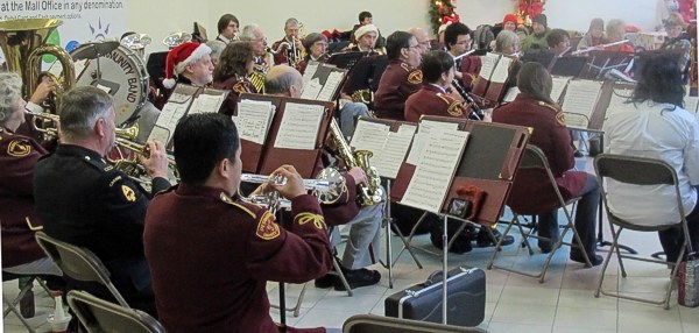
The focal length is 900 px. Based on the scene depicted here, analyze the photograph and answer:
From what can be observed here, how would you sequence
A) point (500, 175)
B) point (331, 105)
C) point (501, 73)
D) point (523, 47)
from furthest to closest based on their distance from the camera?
point (523, 47) → point (501, 73) → point (331, 105) → point (500, 175)

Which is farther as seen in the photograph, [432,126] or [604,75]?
[604,75]

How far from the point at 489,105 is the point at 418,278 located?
88.6 inches

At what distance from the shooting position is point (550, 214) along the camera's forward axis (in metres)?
5.25

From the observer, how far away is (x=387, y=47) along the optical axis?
661 centimetres

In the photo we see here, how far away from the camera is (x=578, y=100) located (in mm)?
5578

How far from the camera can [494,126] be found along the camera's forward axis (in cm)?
338

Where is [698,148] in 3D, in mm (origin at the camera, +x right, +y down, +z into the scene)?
(1721, -89, 4438)

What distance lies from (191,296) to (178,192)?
11.6 inches

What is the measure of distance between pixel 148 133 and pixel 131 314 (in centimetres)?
297

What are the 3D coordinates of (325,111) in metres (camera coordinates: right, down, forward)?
(-0.11, -0.24, 3.96)

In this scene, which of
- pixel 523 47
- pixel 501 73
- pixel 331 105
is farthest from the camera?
pixel 523 47

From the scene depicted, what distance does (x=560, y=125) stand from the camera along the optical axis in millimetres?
4922

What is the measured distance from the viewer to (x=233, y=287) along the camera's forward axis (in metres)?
2.48

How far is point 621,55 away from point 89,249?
614 cm

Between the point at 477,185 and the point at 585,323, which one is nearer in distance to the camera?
the point at 477,185

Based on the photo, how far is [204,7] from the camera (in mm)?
13117

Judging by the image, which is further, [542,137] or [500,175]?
[542,137]

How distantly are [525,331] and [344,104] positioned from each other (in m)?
3.18

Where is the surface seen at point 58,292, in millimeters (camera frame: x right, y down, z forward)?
(-1344, 585, 4160)

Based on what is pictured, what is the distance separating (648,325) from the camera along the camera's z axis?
416 centimetres

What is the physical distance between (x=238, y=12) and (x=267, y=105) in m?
9.81

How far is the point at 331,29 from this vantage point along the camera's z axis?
1400cm
